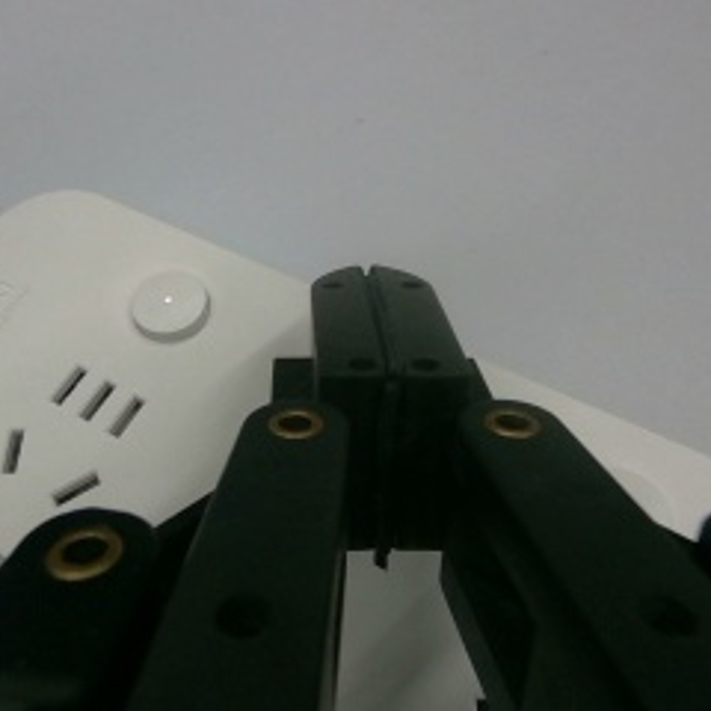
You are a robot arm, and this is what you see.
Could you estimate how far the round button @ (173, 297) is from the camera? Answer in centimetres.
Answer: 12.2 centimetres
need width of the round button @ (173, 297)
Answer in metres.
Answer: 0.015 metres
